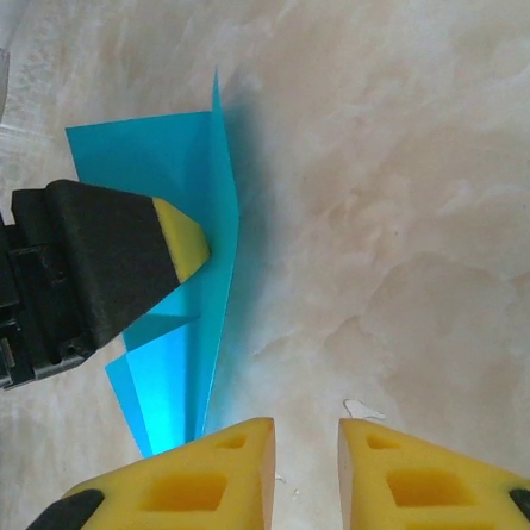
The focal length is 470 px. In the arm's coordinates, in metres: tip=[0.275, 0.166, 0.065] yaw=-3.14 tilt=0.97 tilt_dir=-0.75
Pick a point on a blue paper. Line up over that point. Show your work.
Blue paper: pixel (170, 157)
Where the gripper would land: (452, 409)
Offset right in the image ≈ -0.113 m
Offset up in the image ≈ 0.098 m
Image right, in the arm's axes = (cos(yaw), sin(yaw)) = (cos(-3.14), sin(-3.14)) = (-1.000, -0.002)
Image up, in the arm's axes = (-sin(yaw), cos(yaw)) = (0.002, -1.000)
Move = offset right × image right + offset up × image up = -0.113 × (-1.000, -0.002) + 0.098 × (0.002, -1.000) = (0.113, -0.098) m
Target = tip + move = (0.275, 0.166) + (0.113, -0.098) = (0.388, 0.068) m
Length of the move = √(0.113² + (-0.098)²) = 0.150 m
Lined up to begin with (within 0.02 m)? 0.150 ≥ 0.02, so no
